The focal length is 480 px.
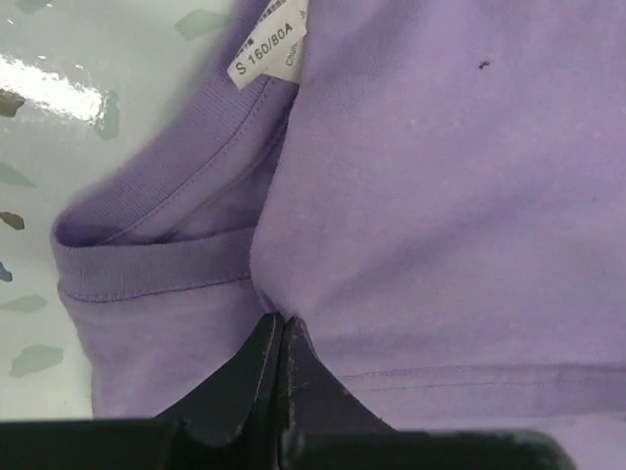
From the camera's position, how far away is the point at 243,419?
7.1 centimetres

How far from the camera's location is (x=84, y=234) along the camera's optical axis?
146 millimetres

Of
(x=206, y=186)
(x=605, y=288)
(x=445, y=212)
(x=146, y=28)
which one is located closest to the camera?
(x=146, y=28)

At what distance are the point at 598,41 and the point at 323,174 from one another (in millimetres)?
102

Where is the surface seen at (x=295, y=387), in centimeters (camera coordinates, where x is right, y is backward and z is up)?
(-0.3, -8.7, -2.8)

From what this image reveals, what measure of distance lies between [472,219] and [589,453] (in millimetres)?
151

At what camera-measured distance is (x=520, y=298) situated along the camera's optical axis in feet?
0.617

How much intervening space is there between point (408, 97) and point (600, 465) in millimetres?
220

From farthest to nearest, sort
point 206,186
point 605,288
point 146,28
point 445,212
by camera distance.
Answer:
1. point 605,288
2. point 445,212
3. point 206,186
4. point 146,28

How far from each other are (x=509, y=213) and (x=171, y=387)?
0.459 feet

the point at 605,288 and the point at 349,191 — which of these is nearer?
the point at 349,191

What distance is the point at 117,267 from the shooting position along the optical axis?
0.491ft

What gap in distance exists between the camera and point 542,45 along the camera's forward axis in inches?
6.03

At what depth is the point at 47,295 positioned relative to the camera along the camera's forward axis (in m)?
0.154

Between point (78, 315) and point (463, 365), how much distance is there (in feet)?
0.495

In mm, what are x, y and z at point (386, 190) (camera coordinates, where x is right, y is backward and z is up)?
(24, -158, 15)

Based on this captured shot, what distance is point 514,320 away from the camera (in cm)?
19.3

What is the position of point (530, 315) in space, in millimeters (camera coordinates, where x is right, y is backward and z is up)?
(88, -193, -33)

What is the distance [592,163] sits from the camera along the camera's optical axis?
0.173 m

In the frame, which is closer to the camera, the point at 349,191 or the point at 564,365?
the point at 349,191

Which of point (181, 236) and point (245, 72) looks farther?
point (181, 236)

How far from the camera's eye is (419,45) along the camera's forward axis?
0.139 m

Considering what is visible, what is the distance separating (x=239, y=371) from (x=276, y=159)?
75mm
